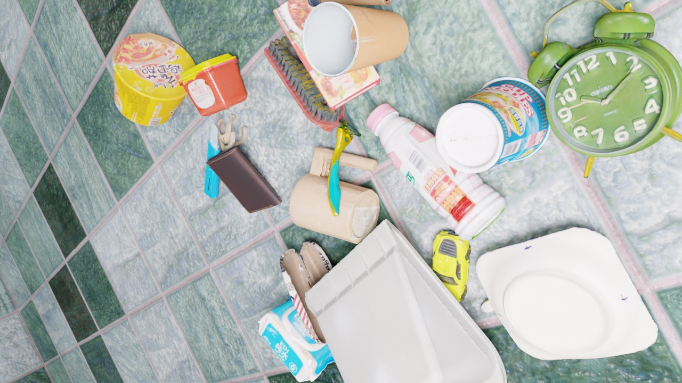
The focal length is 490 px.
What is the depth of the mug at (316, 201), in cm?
70.1
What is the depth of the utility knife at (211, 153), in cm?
87.1
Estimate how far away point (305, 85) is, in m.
0.656
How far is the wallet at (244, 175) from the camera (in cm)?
83.5
